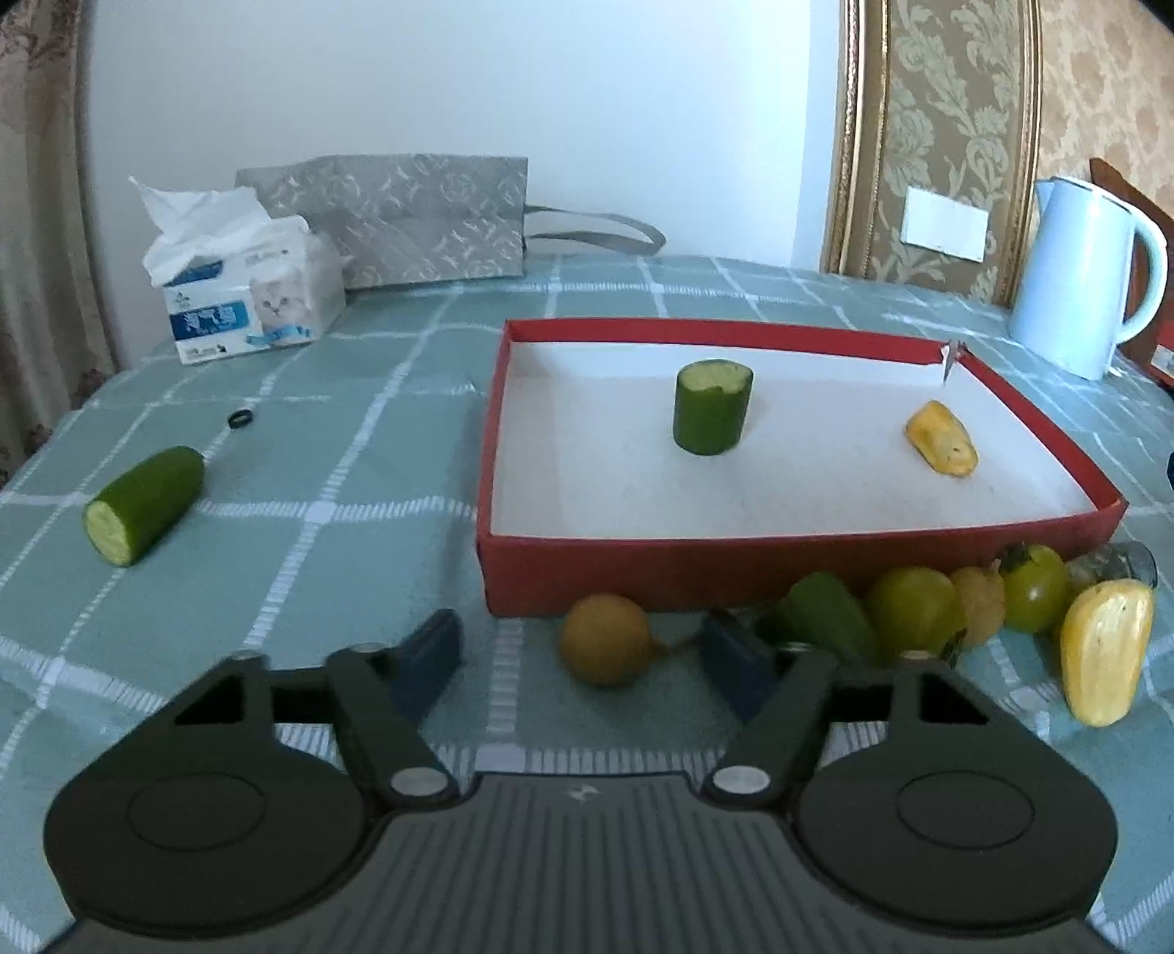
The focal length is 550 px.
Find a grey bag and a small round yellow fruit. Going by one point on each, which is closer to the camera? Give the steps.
Grey bag: at (412, 217), depth ≈ 44.9 cm
Small round yellow fruit: at (606, 639), depth ≈ 14.7 cm
Compare the depths: 14.7 < 44.9
Answer: small round yellow fruit
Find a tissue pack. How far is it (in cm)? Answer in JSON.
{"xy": [246, 294], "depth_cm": 33.5}
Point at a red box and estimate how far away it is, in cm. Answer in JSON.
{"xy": [800, 569], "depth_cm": 16.3}
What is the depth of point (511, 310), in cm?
42.5
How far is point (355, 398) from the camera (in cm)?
29.9
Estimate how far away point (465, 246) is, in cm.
46.6
